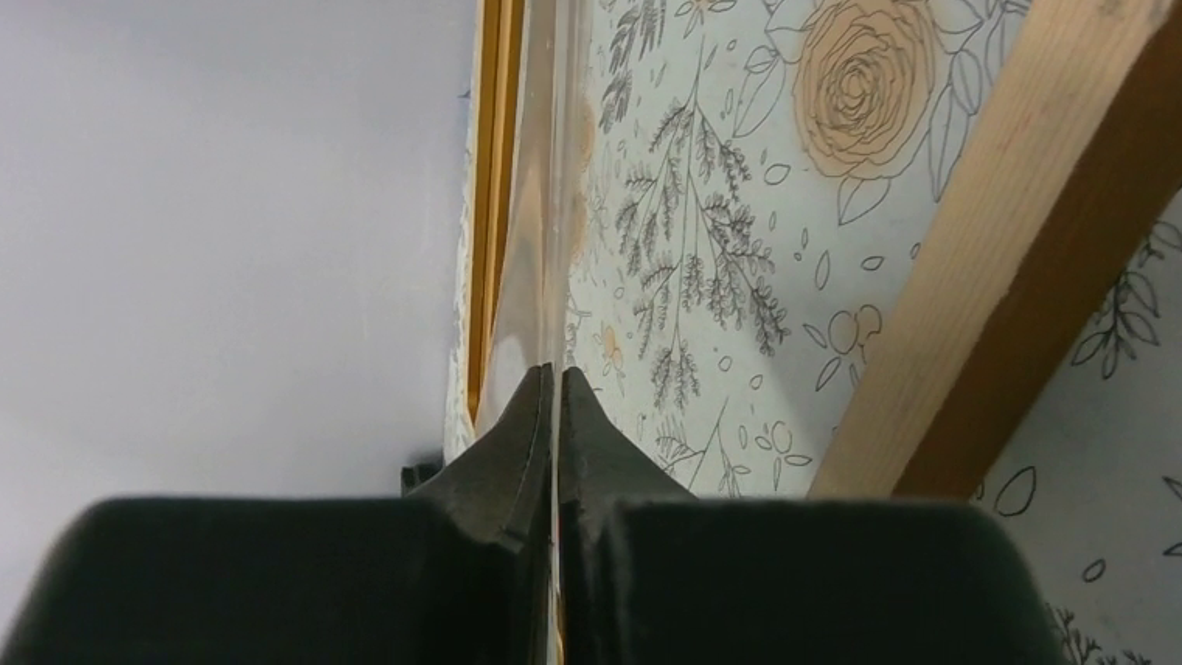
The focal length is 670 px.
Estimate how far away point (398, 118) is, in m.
0.512
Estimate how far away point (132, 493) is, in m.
0.723
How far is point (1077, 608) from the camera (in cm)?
10.0
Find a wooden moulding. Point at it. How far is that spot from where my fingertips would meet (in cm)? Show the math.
Where the fingertips would meet: at (555, 382), depth ~ 14.9 cm
Wooden moulding: at (1089, 137), depth ~ 7.5 cm
Ahead = object depth - fingertip depth = 7.5 - 14.9 = -7.4 cm
Right of the fingertips ~ 6.0 cm
Down from the fingertips ~ -3.6 cm
Straight-line distance = sqrt(ahead**2 + right**2 + down**2) = sqrt((-7.4)**2 + 6.0**2 + (-3.6)**2) = 10.2 cm
